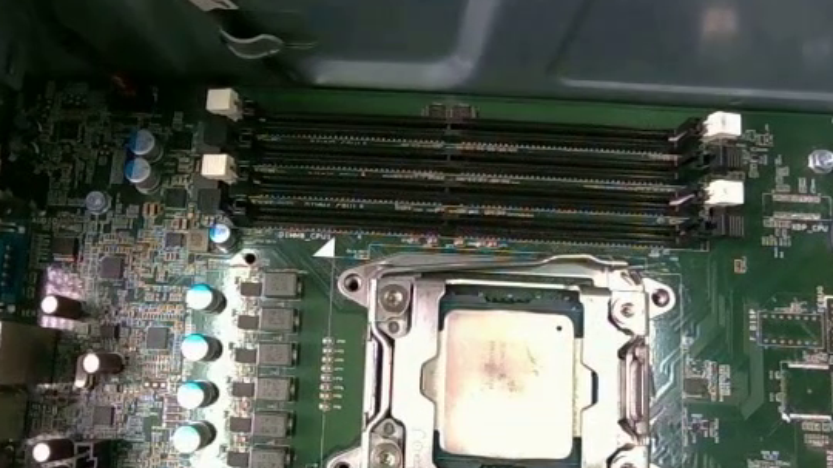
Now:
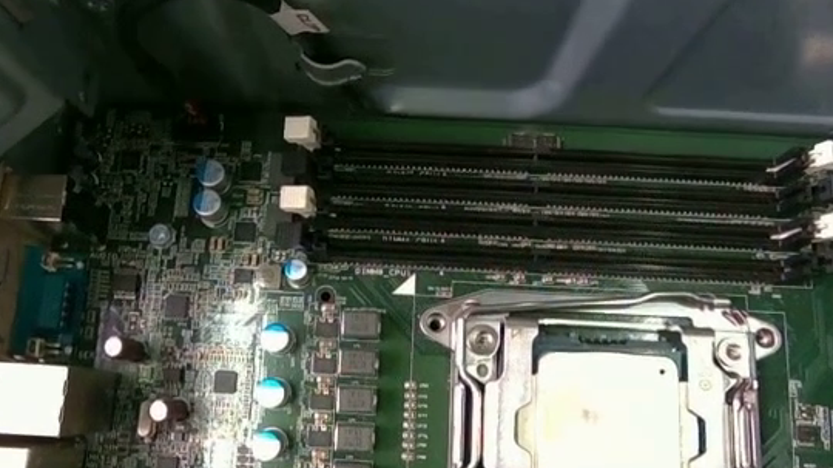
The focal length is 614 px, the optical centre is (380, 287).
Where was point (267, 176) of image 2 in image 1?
[197, 145]
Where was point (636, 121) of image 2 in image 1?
[547, 92]
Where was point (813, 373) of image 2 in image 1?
[704, 330]
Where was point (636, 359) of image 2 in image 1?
[536, 316]
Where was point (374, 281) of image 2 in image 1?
[296, 244]
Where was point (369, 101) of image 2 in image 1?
[296, 73]
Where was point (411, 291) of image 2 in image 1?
[330, 253]
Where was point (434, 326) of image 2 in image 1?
[352, 286]
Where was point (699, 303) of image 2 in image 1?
[599, 265]
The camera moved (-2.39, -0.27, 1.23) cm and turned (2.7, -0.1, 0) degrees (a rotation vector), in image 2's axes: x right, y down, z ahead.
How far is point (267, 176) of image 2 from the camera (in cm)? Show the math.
In image 1: (197, 145)
Lens distortion: small
With the camera's turn undone = (197, 145) rotated by (-2.7, 0.1, 0) degrees = (200, 175)
Disparity in x = 200 - 267 = -67 px
Pixels from centre = 200 - 380 = -180 px
Depth = (focal length * move right - pixels from centre * move ahead) / disparity = (614 * (-2.39) - (-180) * 1.23) / (-67) = (-1467.46 - (-221.4)) / (-67) = -1246.06 / (-67) = 18.6 cm
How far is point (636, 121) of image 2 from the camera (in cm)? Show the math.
In image 1: (547, 92)
Lens distortion: small
With the camera's turn undone = (547, 92) rotated by (-2.7, 0.1, 0) degrees = (546, 123)
Disparity in x = 546 - 636 = -90 px
Pixels from centre = 546 - 380 = 166 px
Depth = (focal length * move right - pixels from centre * move ahead) / disparity = (614 * (-2.39) - 166 * 1.23) / (-90) = (-1467.46 - 204.18) / (-90) = -1671.64 / (-90) = 18.6 cm
